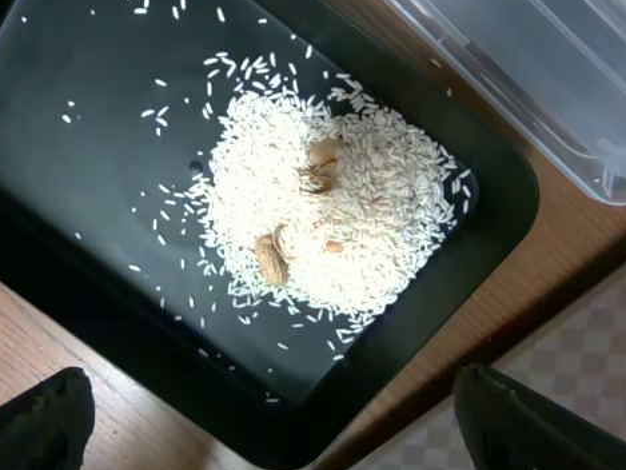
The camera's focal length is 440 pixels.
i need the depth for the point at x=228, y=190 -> Around 0.223 metres
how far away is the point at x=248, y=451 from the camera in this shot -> Around 0.213 metres
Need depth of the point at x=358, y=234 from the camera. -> Around 0.222 metres
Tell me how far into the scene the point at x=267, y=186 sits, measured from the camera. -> Around 0.221 metres
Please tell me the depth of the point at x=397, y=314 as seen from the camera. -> Around 0.233 metres
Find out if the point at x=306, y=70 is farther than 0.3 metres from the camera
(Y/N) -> N
